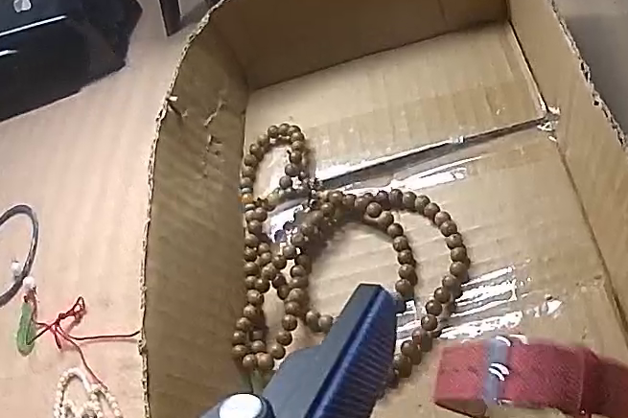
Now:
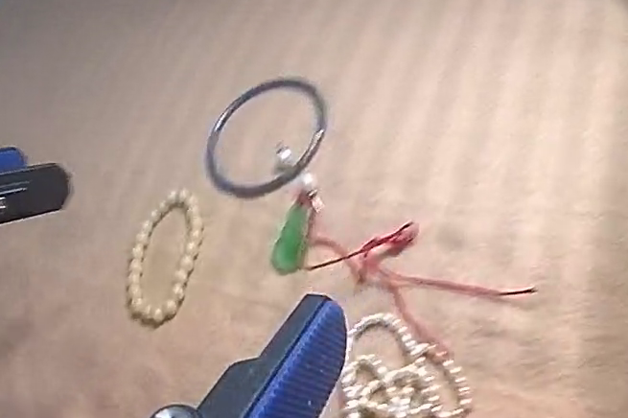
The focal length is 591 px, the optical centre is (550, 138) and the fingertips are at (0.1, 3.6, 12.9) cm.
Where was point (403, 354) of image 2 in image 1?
[86, 394]
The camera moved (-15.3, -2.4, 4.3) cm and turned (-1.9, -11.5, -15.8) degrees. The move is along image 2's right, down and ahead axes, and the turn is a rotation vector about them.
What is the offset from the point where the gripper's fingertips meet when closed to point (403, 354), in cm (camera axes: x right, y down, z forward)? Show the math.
Same point in image 1: (86, 394)
Lens distortion: too large to triangulate
Depth by eye ≈ 21.0 cm
Right of the camera ≈ -5.6 cm
Down from the camera ≈ 8.2 cm
From the fingertips = (right, down, depth) − fingertips = (-5.6, 8.2, 21.0) − (0.1, 3.6, 12.9) = (-5.7, 4.6, 8.1) cm
If I closed now, would that point be between the fingertips? no
